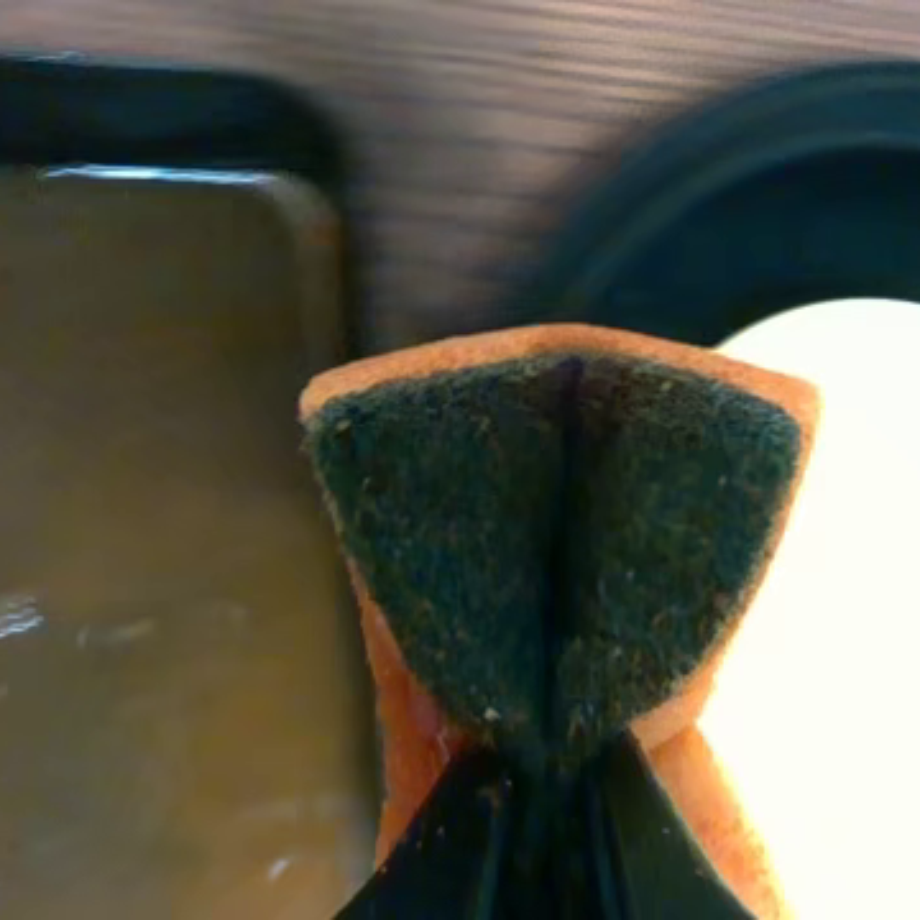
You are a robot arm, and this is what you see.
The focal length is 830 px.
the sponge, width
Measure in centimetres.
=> The real width of the sponge is roughly 4.5 centimetres.
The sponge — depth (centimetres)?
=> Seen from the camera, the sponge lies at a depth of 8.5 centimetres.
